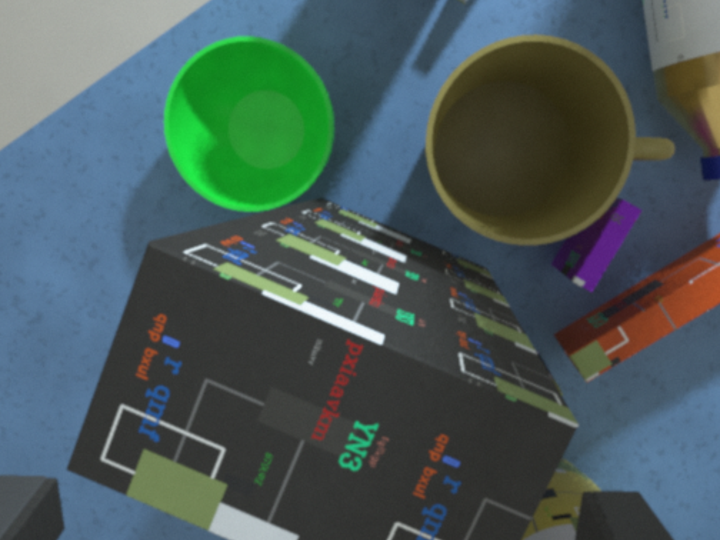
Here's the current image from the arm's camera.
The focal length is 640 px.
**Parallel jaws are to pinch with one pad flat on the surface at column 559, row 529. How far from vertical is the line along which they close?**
89 degrees

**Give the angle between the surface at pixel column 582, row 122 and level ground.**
88 degrees

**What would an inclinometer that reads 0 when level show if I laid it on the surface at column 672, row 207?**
0 degrees

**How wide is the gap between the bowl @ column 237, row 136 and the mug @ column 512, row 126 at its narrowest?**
2.1 inches

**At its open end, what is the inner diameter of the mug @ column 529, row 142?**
3.4 inches

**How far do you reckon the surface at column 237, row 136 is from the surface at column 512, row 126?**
6.8 inches

